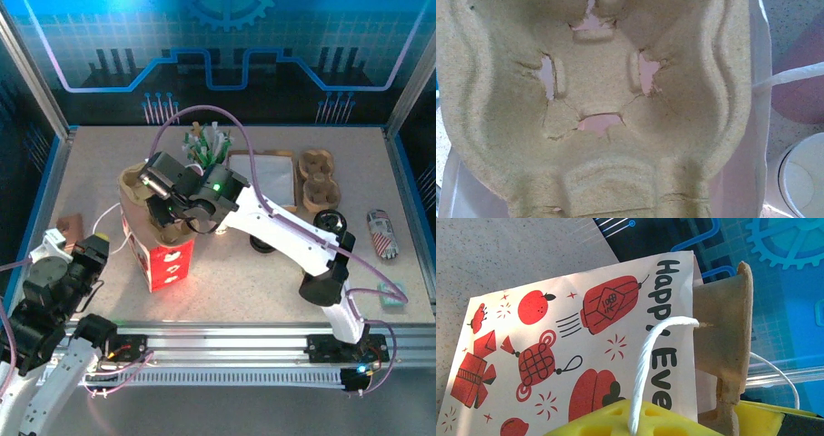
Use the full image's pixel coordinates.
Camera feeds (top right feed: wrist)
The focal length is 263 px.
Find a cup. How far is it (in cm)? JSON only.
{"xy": [802, 186], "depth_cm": 31.4}
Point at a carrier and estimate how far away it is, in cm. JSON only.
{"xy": [590, 77], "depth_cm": 12.1}
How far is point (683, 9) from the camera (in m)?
0.10
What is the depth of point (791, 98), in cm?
31.5
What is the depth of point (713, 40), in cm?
8.5
